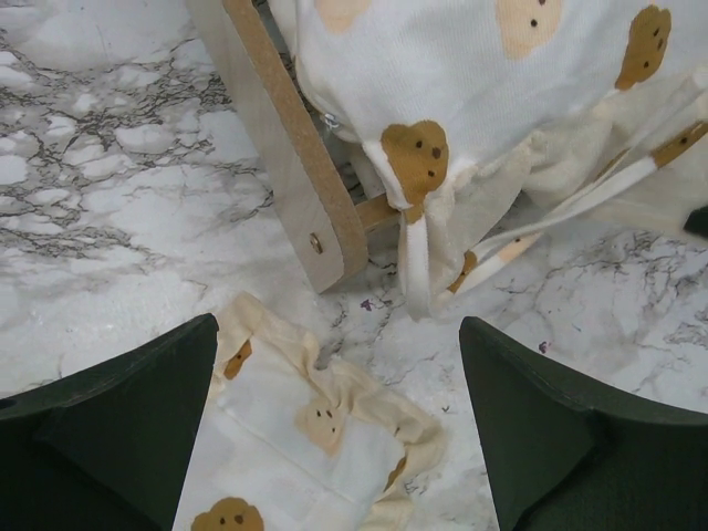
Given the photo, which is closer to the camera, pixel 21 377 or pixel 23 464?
pixel 23 464

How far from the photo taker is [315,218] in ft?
0.678

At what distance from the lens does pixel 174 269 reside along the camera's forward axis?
30.8 cm

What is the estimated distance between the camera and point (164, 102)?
0.321 meters

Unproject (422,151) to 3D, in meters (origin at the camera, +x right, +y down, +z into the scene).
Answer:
(0.029, -0.054, 0.196)

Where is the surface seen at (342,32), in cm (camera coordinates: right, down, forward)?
(-0.7, -10.3, 18.6)

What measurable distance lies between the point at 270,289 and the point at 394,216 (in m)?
0.137

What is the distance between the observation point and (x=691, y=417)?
0.067m

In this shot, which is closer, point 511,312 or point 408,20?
point 408,20

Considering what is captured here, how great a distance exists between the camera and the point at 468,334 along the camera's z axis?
14.1 cm

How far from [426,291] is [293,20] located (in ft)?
0.468

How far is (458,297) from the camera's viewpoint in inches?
13.65

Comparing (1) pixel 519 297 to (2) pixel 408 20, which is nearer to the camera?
(2) pixel 408 20

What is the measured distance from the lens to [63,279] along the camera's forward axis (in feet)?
0.961

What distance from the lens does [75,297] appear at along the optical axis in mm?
293

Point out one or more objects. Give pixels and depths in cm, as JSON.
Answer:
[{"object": "small pillow", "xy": [300, 433], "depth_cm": 25.7}]

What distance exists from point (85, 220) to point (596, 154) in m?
0.333

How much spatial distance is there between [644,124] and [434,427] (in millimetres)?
236
